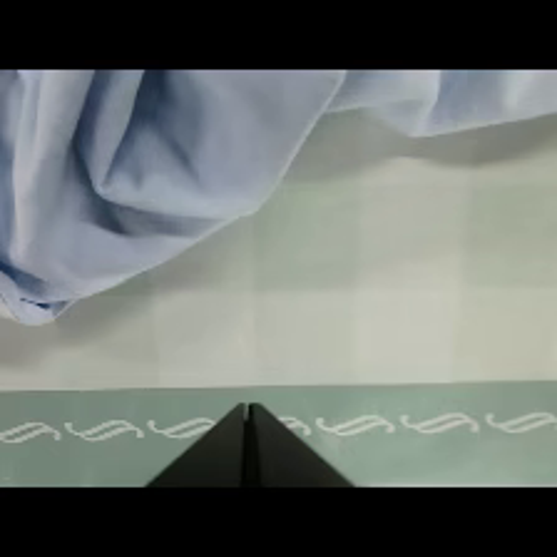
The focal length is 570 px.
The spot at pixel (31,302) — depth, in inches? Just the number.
8.9
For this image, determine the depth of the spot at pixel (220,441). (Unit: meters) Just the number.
0.158
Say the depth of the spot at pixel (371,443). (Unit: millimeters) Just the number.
259
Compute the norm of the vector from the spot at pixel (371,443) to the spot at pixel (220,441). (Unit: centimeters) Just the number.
12.2
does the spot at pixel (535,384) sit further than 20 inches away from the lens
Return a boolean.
False
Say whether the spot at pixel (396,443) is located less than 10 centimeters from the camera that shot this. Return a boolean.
False
